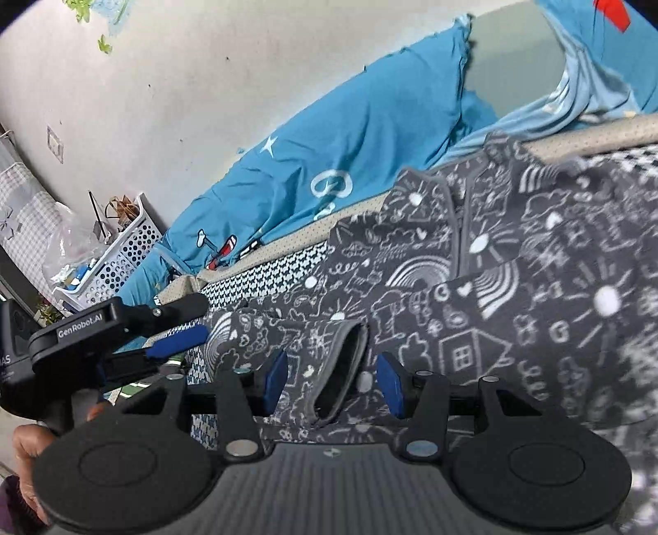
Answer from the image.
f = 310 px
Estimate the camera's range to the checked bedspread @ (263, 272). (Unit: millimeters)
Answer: 532 millimeters
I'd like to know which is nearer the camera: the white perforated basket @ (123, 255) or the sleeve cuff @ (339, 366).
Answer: The sleeve cuff
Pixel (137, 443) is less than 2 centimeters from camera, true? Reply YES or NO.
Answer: NO
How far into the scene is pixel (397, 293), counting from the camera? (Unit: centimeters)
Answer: 26.2 centimeters
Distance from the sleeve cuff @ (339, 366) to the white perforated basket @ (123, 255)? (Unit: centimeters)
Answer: 84.2 centimeters
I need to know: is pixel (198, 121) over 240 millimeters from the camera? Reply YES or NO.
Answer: YES
